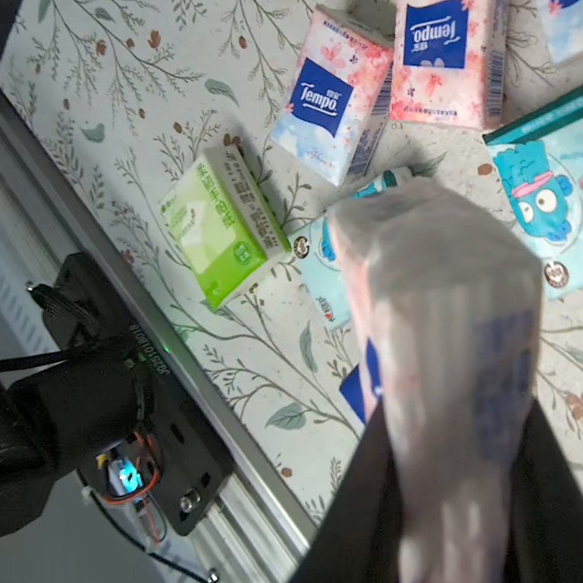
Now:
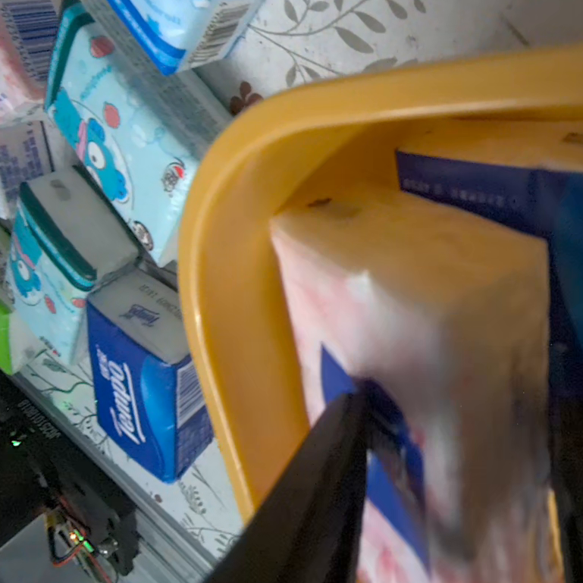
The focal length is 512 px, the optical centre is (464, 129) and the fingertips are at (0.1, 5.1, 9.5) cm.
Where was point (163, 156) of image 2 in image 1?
out of view
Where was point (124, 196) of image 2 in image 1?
[559, 240]
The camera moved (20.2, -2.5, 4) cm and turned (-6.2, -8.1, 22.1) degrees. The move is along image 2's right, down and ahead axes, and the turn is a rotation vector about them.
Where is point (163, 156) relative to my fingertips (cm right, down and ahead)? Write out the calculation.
In image 1: out of view, so can't triangulate
Depth by eye: about 16.2 cm
Right of the camera = (x - centre x) * depth / focal length = (163 - 464) * 16.2 / 512 = -9.5 cm
Down from the camera = (y - centre y) * depth / focal length = (156 - 129) * 16.2 / 512 = 0.9 cm
From the fingertips = (right, down, depth) - fingertips = (-9.5, 0.9, 16.2) - (0.1, 5.1, 9.5) = (-9.6, -4.2, 6.7) cm
Between the fingers? no
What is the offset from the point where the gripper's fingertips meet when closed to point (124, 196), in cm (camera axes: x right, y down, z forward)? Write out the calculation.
In image 1: (559, 240)
Lens distortion: small
Without the rotation = (559, 240) rotated by (6.2, 8.1, -22.1) degrees = (659, 129)
Parallax in x = 659 - 124 = 535 px
Pixels from centre = 659 - 464 = 195 px
Depth = (focal length * move right - pixels from centre * move ahead) / parallax = (512 * 20.2 - 195 * 4) / 535 = (10342.4 - 780) / 535 = 9562.4 / 535 = 17.9 cm
Right of the camera = (x - centre x) * depth / focal length = (124 - 464) * 17.9 / 512 = -11.9 cm
Down from the camera = (y - centre y) * depth / focal length = (196 - 129) * 17.9 / 512 = 2.3 cm
From the fingertips = (right, down, depth) - fingertips = (-11.9, 2.3, 17.9) - (0.1, 5.1, 9.5) = (-12.0, -2.8, 8.4) cm
Between the fingers? no
